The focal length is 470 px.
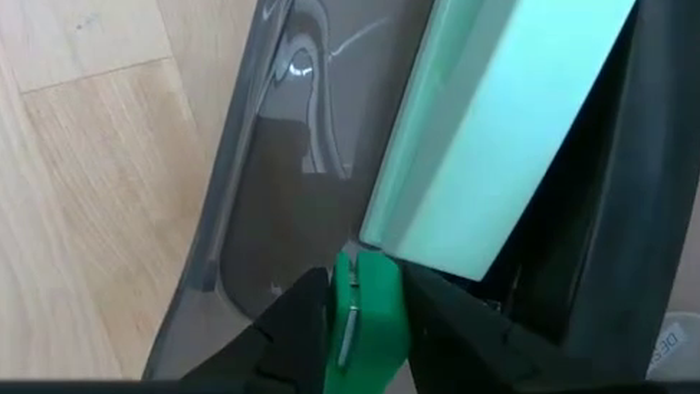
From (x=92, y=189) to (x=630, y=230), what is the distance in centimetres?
15.3

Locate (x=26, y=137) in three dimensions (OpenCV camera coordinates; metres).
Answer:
(-0.099, -0.018, 0.136)

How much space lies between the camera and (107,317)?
145 mm

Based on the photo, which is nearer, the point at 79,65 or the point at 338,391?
the point at 338,391

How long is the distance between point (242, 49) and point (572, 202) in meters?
0.108

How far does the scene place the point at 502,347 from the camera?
0.221 ft

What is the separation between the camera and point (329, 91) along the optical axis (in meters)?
0.158

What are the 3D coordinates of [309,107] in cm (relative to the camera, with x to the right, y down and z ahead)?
(-1.4, -3.0, 15.7)

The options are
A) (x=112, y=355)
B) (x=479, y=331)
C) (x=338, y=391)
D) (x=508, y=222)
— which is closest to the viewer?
(x=479, y=331)

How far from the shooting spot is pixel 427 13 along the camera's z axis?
0.538 feet

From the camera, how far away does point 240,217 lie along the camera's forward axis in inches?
6.05

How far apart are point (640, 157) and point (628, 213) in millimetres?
14

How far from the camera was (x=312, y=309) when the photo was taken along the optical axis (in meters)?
0.079

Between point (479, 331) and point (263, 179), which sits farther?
point (263, 179)

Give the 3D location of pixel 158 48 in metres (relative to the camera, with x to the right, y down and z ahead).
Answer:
(-0.061, -0.047, 0.144)

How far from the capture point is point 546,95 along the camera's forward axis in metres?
0.116

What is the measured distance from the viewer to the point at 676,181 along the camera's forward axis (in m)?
0.126

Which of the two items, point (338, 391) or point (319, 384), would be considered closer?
point (319, 384)

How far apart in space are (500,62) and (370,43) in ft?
0.195

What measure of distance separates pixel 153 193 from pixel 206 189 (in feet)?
0.055

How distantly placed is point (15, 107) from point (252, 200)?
7.7 cm

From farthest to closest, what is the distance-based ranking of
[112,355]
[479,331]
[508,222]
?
[112,355], [508,222], [479,331]

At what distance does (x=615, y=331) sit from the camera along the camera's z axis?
122 mm
